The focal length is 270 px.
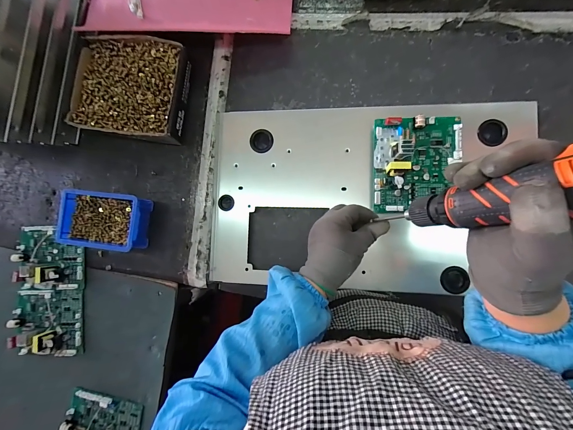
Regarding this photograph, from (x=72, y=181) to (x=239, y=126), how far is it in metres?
0.361

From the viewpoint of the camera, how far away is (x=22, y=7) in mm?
479

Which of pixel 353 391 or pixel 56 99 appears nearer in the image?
pixel 353 391

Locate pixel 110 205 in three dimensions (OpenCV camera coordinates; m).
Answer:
(-0.313, -0.017, 0.483)

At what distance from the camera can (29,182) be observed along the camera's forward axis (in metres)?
0.559

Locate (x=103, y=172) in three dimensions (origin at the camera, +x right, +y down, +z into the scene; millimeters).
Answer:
(-368, -86, 547)

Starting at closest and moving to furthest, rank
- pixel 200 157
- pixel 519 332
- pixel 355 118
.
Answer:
pixel 519 332 < pixel 355 118 < pixel 200 157

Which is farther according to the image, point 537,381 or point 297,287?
point 297,287

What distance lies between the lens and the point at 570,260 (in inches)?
7.17

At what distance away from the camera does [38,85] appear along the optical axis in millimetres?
487

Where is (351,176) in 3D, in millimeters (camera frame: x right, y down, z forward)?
(111, -65, 461)

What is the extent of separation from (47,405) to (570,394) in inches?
34.30

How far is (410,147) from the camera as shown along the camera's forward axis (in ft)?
1.309

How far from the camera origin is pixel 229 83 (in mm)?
519

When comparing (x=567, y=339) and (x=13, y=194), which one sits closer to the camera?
(x=567, y=339)

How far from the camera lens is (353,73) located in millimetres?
483

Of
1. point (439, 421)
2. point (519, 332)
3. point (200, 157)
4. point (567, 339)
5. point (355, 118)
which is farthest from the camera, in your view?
point (200, 157)

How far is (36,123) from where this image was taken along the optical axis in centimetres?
47.9

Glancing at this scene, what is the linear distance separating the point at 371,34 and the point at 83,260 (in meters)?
0.680

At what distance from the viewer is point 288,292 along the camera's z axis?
311 mm

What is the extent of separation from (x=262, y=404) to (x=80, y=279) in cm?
49.7

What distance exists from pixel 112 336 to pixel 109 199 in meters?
0.260

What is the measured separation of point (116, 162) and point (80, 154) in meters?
0.081
